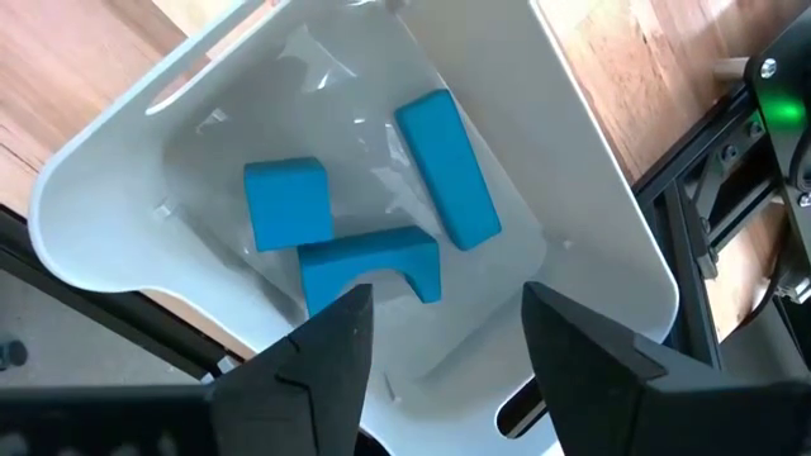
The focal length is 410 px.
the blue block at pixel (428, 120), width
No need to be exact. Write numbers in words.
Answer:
twenty-five millimetres
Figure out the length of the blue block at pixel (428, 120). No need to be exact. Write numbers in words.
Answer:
seventy-five millimetres
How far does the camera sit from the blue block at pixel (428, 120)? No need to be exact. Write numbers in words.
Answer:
one hundred eighty millimetres
